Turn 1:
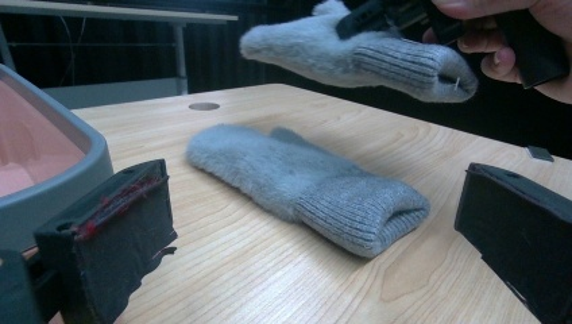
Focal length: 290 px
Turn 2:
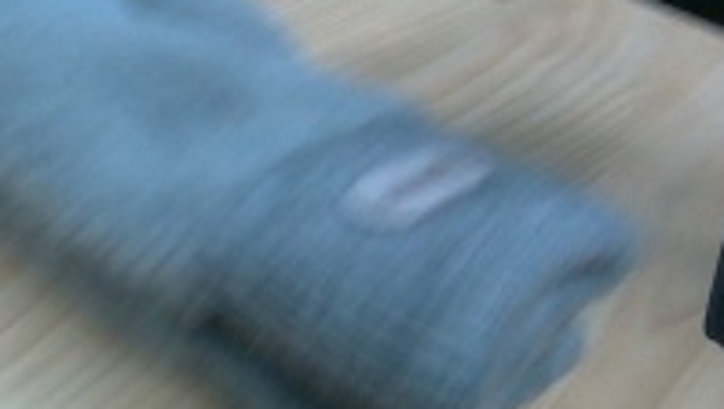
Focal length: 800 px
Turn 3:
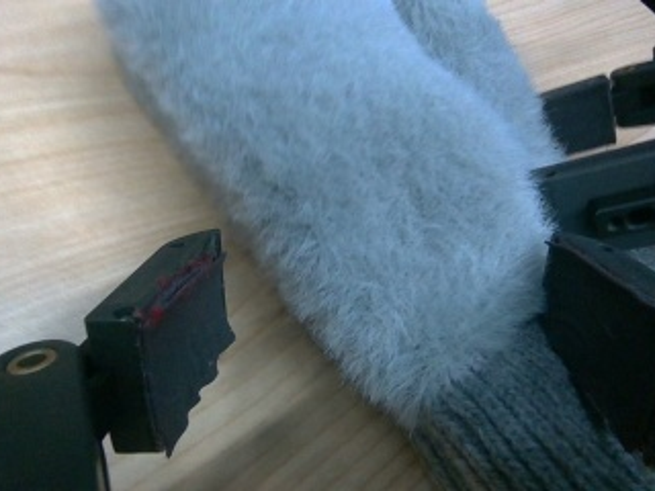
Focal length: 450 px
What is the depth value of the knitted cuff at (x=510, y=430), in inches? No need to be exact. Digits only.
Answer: 3
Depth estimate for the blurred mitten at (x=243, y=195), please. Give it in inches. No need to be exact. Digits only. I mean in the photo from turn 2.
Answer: 7
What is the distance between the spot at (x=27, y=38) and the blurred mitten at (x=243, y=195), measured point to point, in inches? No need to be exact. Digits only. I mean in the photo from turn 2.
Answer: 3
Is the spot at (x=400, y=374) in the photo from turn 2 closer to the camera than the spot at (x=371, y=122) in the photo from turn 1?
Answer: yes
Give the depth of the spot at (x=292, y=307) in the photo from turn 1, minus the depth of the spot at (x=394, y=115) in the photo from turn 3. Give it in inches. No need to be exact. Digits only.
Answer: 2
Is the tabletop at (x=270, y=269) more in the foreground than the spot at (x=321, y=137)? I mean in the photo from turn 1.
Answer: yes
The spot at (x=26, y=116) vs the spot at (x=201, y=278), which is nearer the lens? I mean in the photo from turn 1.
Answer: spot at (x=201, y=278)
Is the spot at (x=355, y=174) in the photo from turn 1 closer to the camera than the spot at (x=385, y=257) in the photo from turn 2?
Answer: no
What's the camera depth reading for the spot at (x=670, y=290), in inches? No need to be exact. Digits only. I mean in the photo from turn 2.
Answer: 10
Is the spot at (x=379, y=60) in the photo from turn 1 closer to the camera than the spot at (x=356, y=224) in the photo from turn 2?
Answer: no
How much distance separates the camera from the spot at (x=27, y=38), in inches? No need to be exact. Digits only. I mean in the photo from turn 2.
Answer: 8
